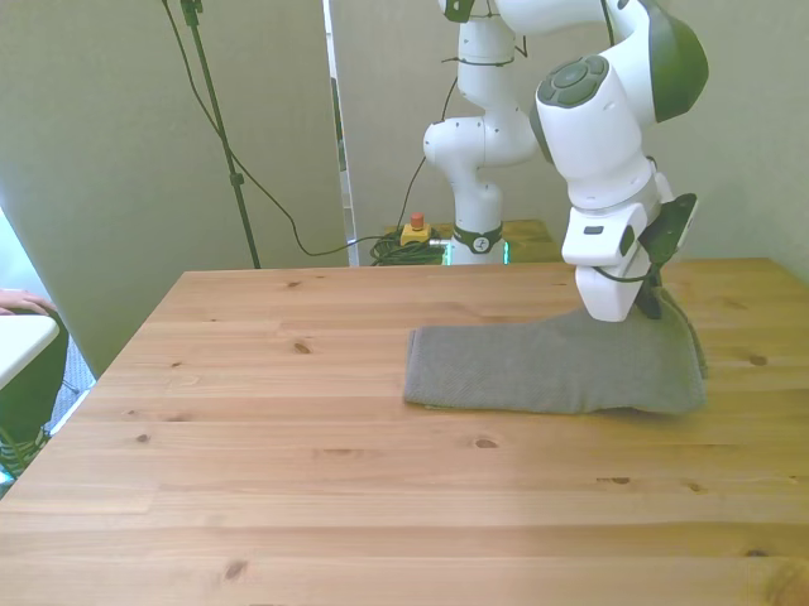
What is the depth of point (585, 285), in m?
0.55
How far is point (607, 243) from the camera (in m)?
0.52
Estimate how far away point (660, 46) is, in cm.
50.4
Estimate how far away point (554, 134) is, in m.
0.49
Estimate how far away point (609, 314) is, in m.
0.56
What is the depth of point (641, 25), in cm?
53.8
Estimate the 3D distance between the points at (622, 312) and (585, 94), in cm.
23.9
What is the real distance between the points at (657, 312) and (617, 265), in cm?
17.7
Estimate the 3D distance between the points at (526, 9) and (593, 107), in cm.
28.5
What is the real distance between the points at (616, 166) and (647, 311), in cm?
24.8
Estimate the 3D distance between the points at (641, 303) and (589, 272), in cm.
15.3
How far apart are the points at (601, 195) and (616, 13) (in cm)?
23.9
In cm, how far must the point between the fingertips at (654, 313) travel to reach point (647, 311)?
1.7
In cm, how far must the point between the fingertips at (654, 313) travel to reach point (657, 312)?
2.0
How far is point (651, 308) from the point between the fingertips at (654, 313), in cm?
2.5
